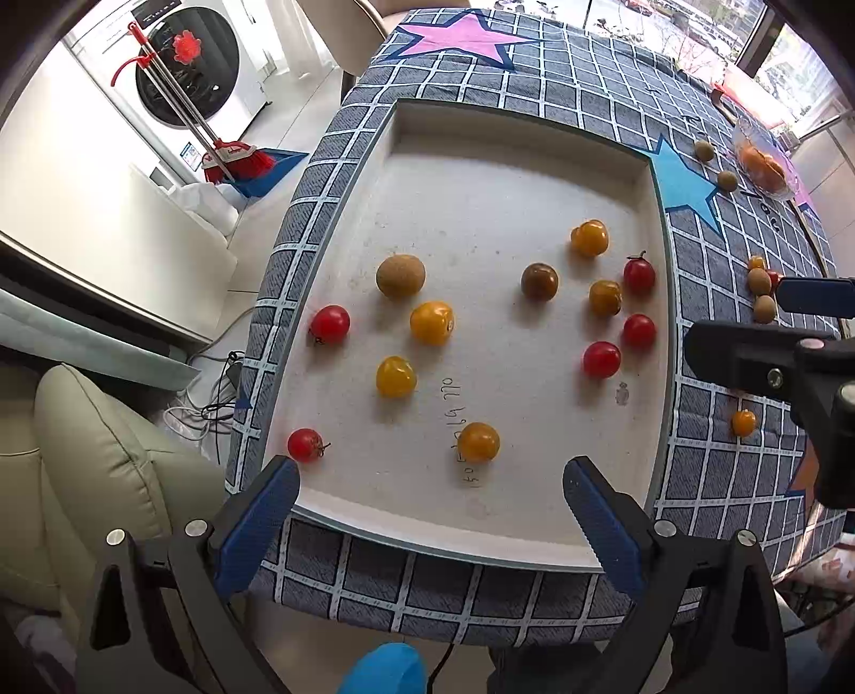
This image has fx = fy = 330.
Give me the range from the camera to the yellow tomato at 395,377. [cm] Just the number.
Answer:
17.1
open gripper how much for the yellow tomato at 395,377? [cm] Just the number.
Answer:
2.1
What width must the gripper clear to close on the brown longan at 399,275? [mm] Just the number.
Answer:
28
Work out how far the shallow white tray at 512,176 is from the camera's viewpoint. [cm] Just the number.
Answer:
21.5
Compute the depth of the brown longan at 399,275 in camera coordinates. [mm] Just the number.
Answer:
176
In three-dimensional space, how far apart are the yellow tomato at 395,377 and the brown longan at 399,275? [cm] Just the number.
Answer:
5.6
